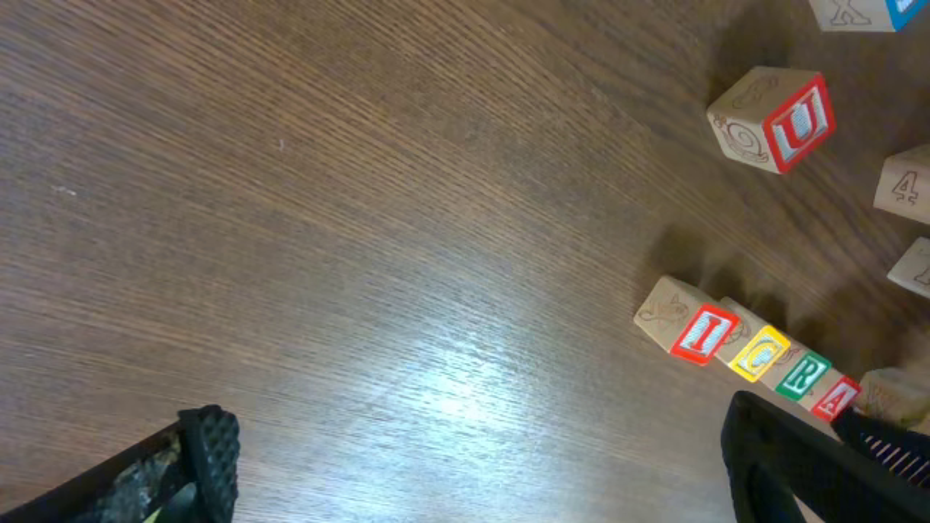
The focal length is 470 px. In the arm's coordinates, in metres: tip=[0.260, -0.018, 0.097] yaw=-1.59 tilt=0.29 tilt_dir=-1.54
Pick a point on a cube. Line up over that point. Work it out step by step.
Cube: pixel (903, 193)
Where the gripper would land: (387, 232)
Gap right in the picture ≈ 0.273 m
Gap up in the picture ≈ 0.001 m
Picture right, in the arm's axes = (cos(yaw), sin(yaw)) = (cos(-1.59), sin(-1.59)) = (-0.019, -1.000)
Picture up, in the arm's axes = (-sin(yaw), cos(yaw)) = (1.000, -0.019)
Move = gap right · picture right + gap up · picture up = 0.273 · (-0.019, -1.000) + 0.001 · (1.000, -0.019) = (-0.004, -0.273) m
New position = tip + move = (0.260, -0.018) + (-0.004, -0.273) = (0.256, -0.291) m
Length of the move = √((-0.004)² + (-0.273)²) = 0.273 m
Lined up already (within 0.02 m)? 0.273 ≥ 0.02, so no
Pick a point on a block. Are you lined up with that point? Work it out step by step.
Block: pixel (770, 116)
Where the gripper would land: (387, 232)
Gap right in the picture ≈ 0.148 m
Gap up in the picture ≈ 0.047 m
Picture right, in the arm's axes = (cos(yaw), sin(yaw)) = (cos(-1.59), sin(-1.59)) = (-0.019, -1.000)
Picture up, in the arm's axes = (-sin(yaw), cos(yaw)) = (1.000, -0.019)
Move = gap right · picture right + gap up · picture up = 0.148 · (-0.019, -1.000) + 0.047 · (1.000, -0.019) = (0.044, -0.149) m
New position = tip + move = (0.260, -0.018) + (0.044, -0.149) = (0.304, -0.167) m
Length of the move = √(0.044² + (-0.149)²) = 0.155 m
Lined up (within 0.02 m)? 0.155 ≥ 0.02, so no
